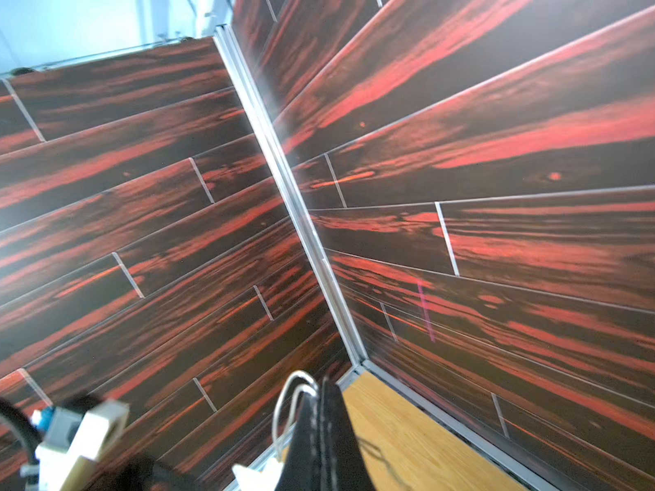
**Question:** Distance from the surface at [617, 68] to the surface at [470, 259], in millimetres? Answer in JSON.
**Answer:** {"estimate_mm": 227}

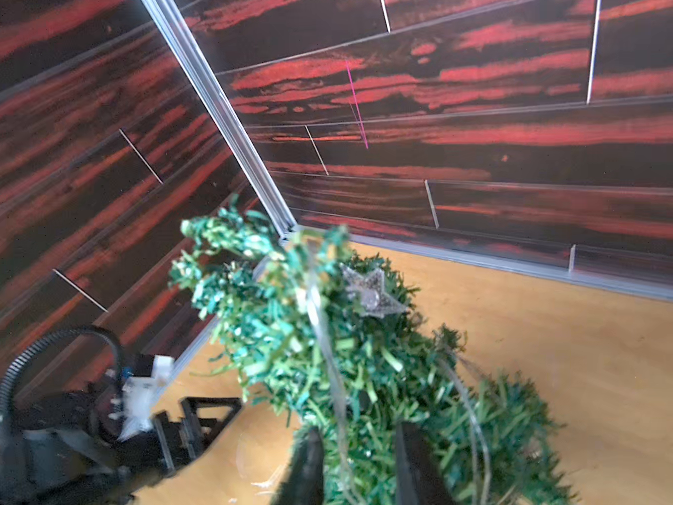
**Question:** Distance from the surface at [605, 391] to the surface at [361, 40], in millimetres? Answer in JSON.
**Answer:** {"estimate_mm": 537}

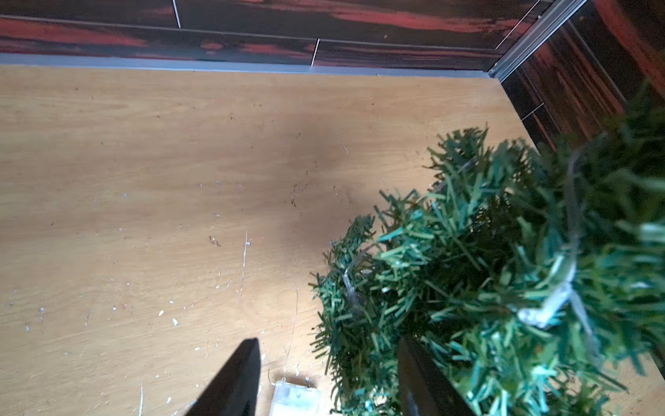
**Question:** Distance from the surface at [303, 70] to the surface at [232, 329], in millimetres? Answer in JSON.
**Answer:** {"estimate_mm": 420}

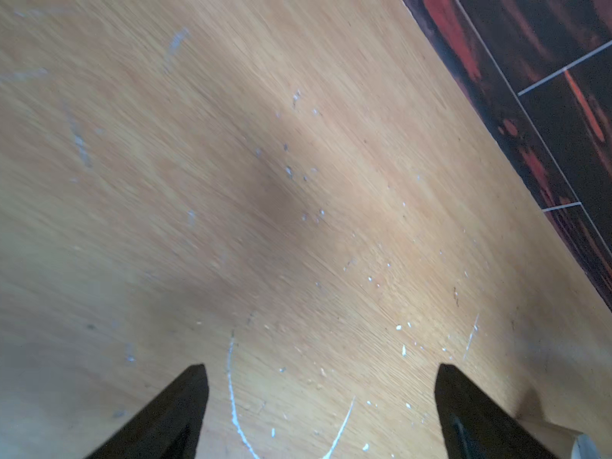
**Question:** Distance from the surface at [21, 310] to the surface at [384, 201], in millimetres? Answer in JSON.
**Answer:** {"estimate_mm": 240}

